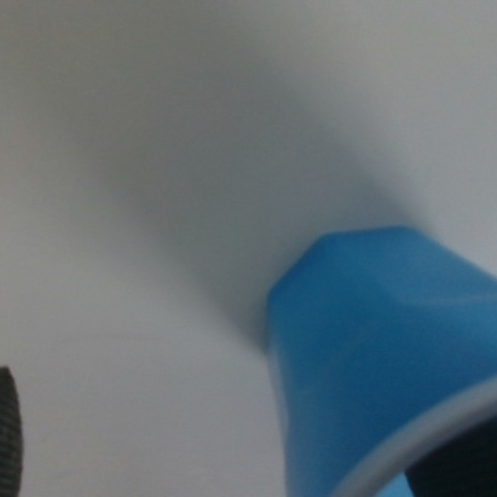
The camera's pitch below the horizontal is 68 deg.
